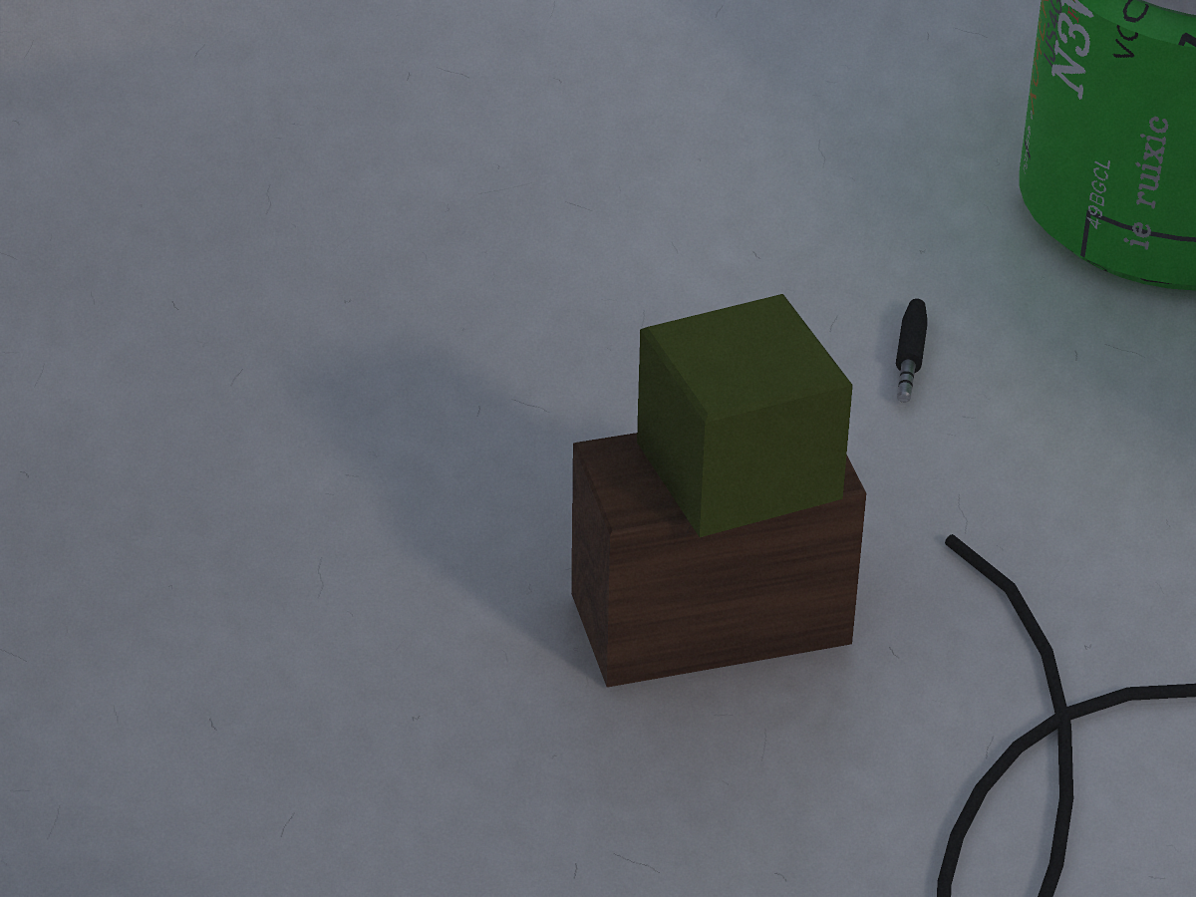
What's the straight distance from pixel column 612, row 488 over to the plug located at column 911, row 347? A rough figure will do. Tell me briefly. Around 13cm, point to point.
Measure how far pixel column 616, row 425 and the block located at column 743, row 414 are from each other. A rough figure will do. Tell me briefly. Just about 12cm.
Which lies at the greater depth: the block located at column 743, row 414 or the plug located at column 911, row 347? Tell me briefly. It's the plug.
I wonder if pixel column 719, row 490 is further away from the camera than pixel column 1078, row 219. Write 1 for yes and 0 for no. 0
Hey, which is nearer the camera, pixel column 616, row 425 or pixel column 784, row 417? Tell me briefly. It's pixel column 784, row 417.
